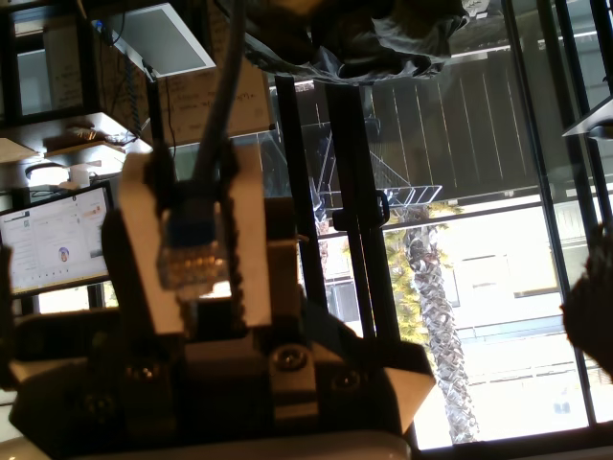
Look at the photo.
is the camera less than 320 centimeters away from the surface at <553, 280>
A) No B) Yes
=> B
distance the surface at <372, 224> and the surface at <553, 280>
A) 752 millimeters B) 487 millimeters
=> A
